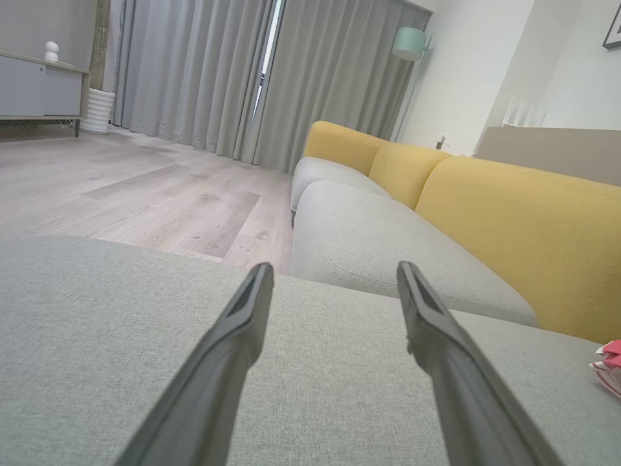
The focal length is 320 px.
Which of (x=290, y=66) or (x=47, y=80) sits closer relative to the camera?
(x=47, y=80)

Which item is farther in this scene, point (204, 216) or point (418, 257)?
point (204, 216)

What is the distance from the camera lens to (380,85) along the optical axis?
3507mm

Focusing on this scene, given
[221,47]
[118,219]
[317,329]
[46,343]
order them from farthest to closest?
[221,47]
[118,219]
[317,329]
[46,343]

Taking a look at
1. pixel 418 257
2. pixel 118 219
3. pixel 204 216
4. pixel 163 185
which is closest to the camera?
pixel 418 257

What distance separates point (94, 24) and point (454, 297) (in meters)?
3.441

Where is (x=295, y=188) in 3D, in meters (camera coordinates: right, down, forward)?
(-0.095, -0.286, 2.041)

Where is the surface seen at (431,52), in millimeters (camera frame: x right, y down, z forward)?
(1174, -1759, 3040)

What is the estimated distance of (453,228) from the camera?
1.265 meters

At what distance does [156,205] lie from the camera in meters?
1.623

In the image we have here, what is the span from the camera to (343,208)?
105.8 cm

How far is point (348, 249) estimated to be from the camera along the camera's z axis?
0.711 meters

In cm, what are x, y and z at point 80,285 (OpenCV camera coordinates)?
(-22.5, 5.2, 31.6)

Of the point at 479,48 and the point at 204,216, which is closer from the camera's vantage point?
the point at 204,216

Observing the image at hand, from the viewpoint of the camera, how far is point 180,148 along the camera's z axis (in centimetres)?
331.0

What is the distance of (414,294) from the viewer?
86 mm

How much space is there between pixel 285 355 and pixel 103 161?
2314 mm

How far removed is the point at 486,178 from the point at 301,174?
1156mm

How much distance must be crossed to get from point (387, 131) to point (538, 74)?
202.1 cm

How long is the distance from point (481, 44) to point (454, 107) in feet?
1.375

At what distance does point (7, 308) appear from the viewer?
0.263 metres

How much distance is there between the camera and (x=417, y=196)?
1742mm

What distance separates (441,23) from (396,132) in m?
1.074
